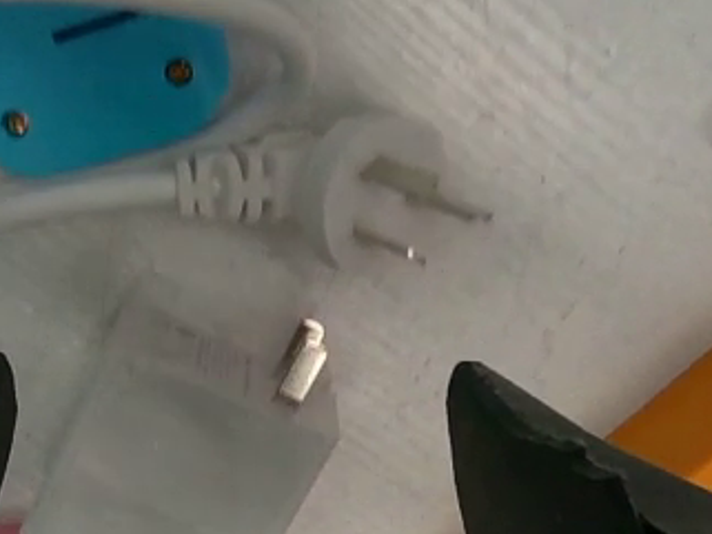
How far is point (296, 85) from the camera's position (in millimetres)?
172

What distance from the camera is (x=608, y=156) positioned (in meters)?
0.20

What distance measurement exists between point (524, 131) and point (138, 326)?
9.7 centimetres

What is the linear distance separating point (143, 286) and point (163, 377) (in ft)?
0.10

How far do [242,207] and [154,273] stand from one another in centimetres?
3.5

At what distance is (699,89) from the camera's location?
20.1 cm

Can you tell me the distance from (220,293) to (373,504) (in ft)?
0.23

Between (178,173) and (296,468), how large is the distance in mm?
69

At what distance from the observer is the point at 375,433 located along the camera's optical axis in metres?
0.22

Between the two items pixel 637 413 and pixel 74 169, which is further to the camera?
pixel 637 413

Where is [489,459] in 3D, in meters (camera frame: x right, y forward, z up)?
(0.019, 0.127, -0.028)

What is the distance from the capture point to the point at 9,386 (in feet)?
0.50

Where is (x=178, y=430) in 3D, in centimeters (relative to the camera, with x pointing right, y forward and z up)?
(-3.8, 18.3, -3.5)

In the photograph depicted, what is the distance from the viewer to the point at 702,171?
8.15 inches

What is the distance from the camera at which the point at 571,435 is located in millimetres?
113

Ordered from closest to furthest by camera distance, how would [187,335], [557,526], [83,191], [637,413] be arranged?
[557,526] < [83,191] < [187,335] < [637,413]

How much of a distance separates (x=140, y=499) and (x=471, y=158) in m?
0.11

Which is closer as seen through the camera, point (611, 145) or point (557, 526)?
point (557, 526)

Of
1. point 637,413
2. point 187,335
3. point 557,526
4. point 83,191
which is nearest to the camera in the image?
point 557,526

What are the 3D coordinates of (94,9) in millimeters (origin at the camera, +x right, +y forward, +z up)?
(-52, 169, 51)

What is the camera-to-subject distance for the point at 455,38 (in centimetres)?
19.3

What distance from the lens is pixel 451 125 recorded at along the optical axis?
0.20m
